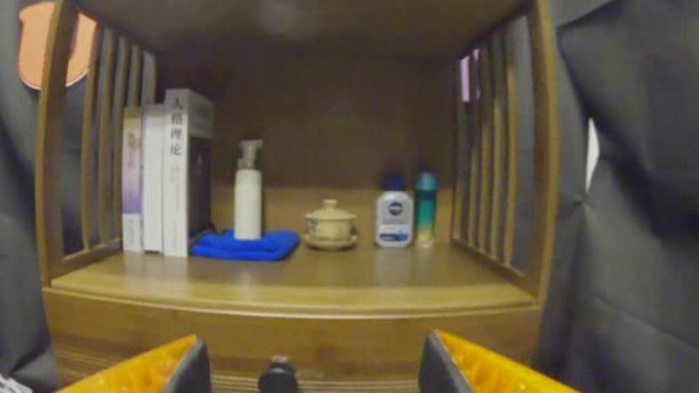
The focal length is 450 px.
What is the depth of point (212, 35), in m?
0.639
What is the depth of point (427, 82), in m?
0.758
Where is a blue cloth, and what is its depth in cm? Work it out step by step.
Pixel: (273, 244)
Edges: (191, 247), (296, 245)
Span in pixels = √((296 - 191)² + (247 - 245)²) = 105 px
Actual span ≈ 15.7 cm
Depth = focal length × actual span / span in pixels = 450 × 15.7 / 105 = 67.3 cm
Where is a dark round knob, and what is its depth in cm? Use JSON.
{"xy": [280, 385], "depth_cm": 39.1}
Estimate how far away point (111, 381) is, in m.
0.103
